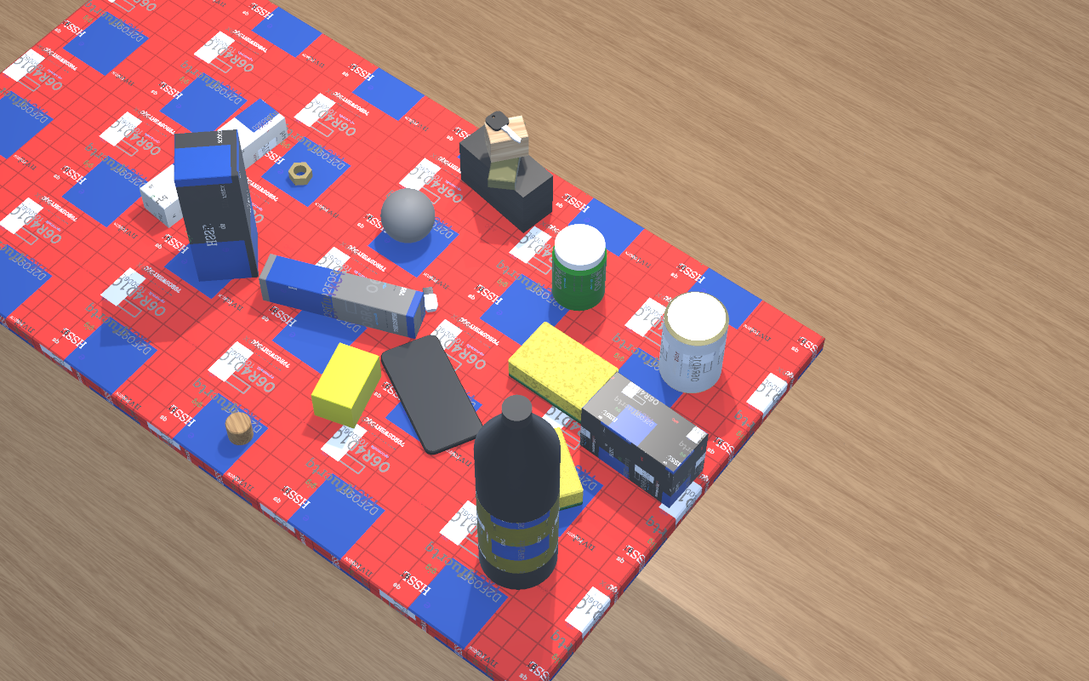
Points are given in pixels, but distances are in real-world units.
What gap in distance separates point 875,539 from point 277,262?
105.8cm

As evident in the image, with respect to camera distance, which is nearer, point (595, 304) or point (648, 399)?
point (648, 399)

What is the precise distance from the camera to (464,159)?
2384mm

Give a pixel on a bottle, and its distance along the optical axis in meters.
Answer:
(517, 495), 1.937 meters

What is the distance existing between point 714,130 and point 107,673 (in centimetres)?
134.9

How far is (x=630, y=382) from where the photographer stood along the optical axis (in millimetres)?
2167

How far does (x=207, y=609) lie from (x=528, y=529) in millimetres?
939

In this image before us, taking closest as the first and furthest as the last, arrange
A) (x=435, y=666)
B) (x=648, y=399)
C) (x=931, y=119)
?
(x=648, y=399), (x=435, y=666), (x=931, y=119)

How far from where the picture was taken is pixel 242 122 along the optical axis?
7.957ft

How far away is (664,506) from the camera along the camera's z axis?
7.131 feet

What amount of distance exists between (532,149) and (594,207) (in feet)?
2.874

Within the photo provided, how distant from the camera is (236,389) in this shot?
2255 millimetres

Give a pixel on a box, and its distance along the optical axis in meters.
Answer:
(342, 295), 2.272 meters

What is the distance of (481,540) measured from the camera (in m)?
2.070

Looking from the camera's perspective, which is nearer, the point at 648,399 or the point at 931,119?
the point at 648,399

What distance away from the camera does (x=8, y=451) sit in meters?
2.933

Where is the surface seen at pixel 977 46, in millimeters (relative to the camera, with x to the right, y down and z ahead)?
(762, -517, 3398)

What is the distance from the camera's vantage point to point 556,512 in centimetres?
202.6

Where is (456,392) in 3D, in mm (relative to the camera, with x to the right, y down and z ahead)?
(-102, 61, 2245)
